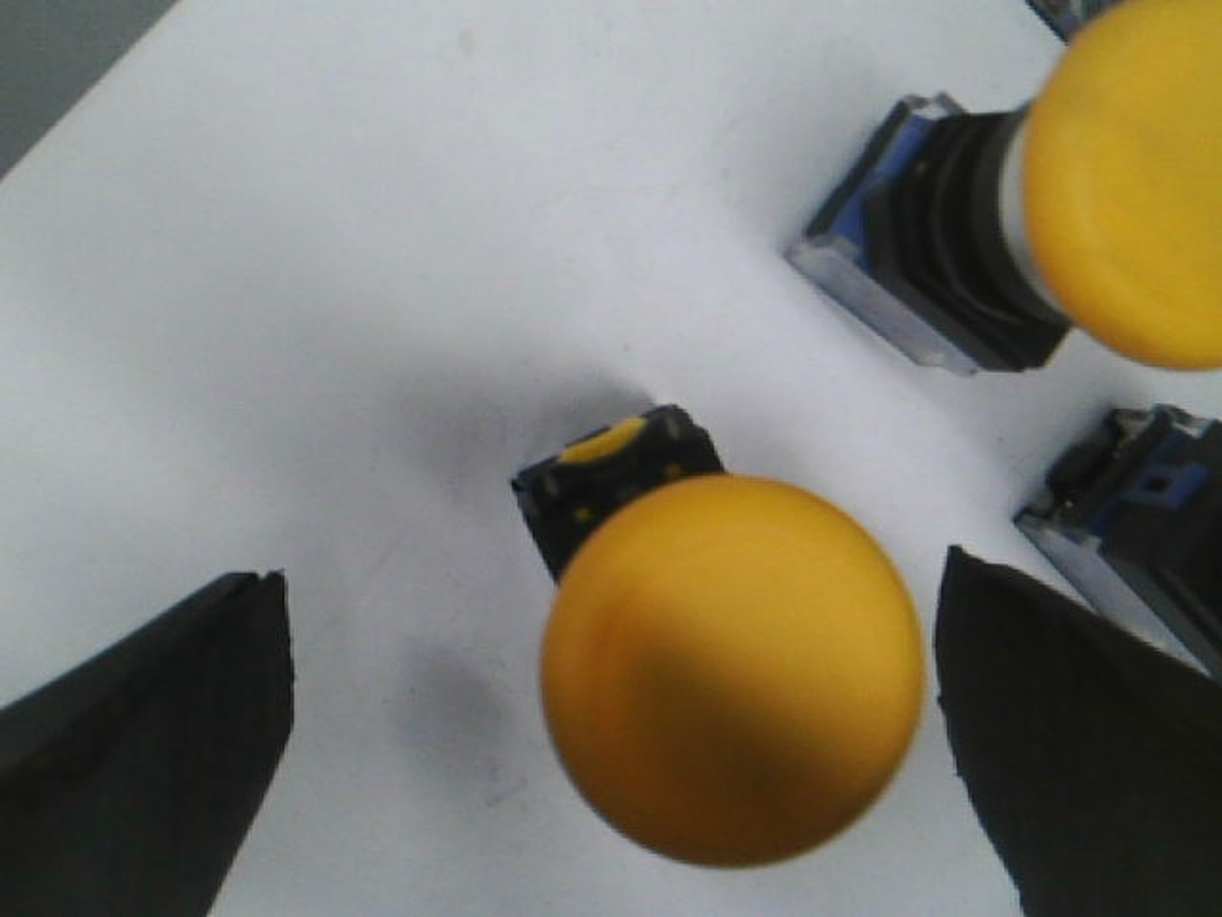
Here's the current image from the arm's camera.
gripper opening for the yellow button at <732, 644> (mm) = 37
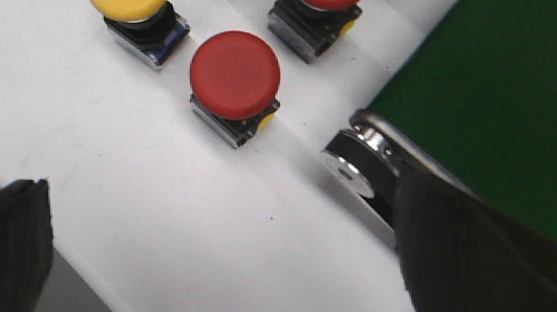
gripper opening for the red button at <234, 74> (mm) = 37
